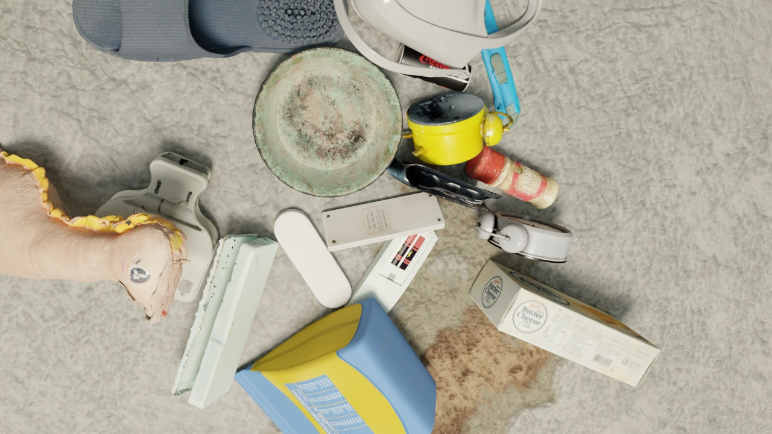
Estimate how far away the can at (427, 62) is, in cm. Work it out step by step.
Edges: (396, 58), (470, 80)
Physical size parallel to the image plane: about 8.3 cm
Size in pixels = sqrt((470 - 396)^2 + (80 - 58)^2) = 77 px
Focal length: about 550 px
Distance from the camera = focal length * physical size / size in pixels = 550 * 8.3 / 77 = 59.3 cm
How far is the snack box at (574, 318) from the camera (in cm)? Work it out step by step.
Edges: (472, 284), (649, 366)
Physical size parallel to the image plane: about 24.1 cm
Size in pixels = sqrt((649 - 472)^2 + (366 - 284)^2) = 195 px
Distance from the camera = focal length * physical size / size in pixels = 550 * 24.1 / 195 = 68.0 cm
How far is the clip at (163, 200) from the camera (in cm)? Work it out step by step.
Edges: (106, 202), (196, 297)
Physical size parallel to the image plane: about 14.2 cm
Size in pixels = sqrt((196 - 106)^2 + (297 - 202)^2) = 131 px
Distance from the camera = focal length * physical size / size in pixels = 550 * 14.2 / 131 = 59.6 cm
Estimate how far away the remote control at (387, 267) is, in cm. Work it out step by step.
Edges: (434, 231), (384, 310)
Physical size parallel to the image plane: about 11.2 cm
Size in pixels = sqrt((434 - 384)^2 + (310 - 231)^2) = 93 px
Distance from the camera = focal length * physical size / size in pixels = 550 * 11.2 / 93 = 66.2 cm
